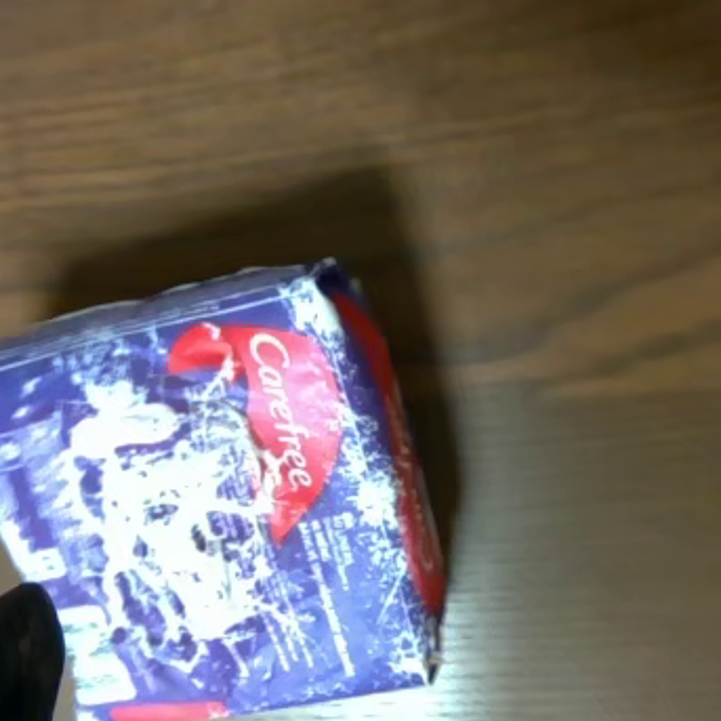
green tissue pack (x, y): green tissue pack not visible
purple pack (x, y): 200,524
